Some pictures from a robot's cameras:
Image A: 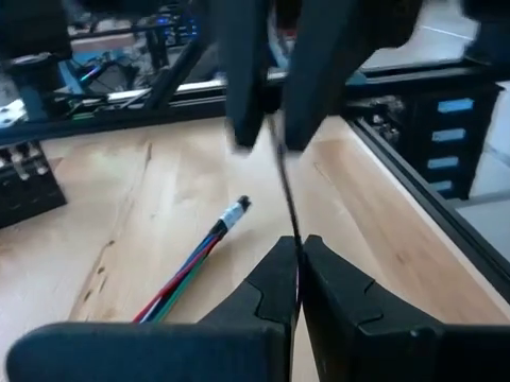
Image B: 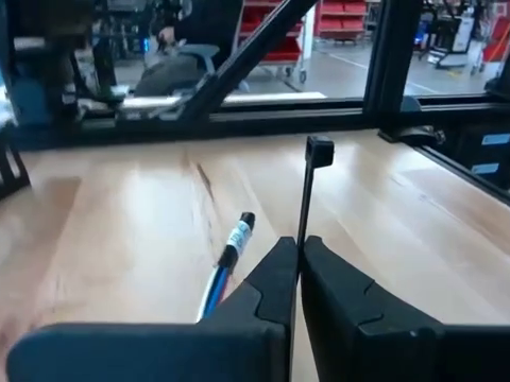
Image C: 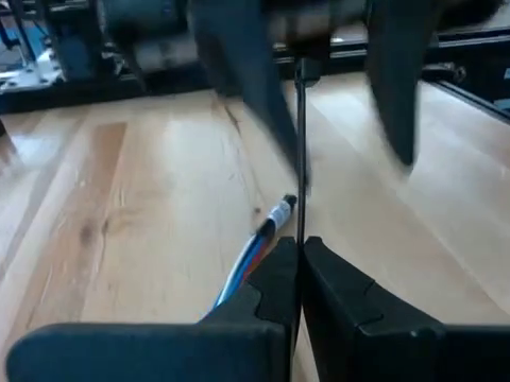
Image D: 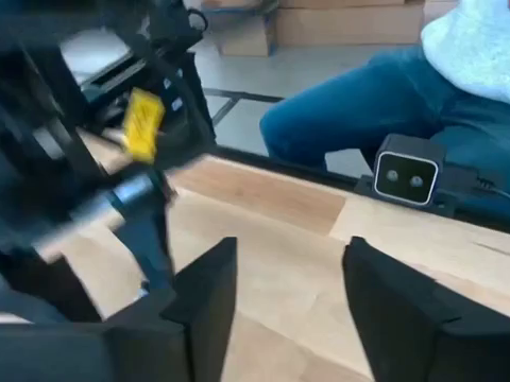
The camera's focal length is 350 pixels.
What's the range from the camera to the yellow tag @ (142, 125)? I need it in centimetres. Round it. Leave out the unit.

16

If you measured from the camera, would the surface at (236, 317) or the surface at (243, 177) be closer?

surface at (236, 317)

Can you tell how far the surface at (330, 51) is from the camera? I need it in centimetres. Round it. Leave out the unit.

248

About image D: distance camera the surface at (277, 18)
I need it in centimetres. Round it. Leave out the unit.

260

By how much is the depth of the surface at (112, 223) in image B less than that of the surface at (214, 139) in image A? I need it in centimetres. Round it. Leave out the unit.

16

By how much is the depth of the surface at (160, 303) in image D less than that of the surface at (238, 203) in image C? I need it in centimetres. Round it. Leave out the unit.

15

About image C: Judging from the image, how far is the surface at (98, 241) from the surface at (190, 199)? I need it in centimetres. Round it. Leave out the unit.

6

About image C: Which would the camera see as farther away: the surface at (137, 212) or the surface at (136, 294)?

surface at (137, 212)

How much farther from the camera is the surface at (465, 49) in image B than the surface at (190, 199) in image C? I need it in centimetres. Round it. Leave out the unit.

402

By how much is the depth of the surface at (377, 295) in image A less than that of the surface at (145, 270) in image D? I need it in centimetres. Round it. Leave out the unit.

11

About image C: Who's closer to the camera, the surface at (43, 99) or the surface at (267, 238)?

surface at (267, 238)

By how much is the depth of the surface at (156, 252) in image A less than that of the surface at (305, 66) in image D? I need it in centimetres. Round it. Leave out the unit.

214

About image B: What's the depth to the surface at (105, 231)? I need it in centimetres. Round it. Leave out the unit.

22

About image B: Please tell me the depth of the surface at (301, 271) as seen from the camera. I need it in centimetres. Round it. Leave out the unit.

9

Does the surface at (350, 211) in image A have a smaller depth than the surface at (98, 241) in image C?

no

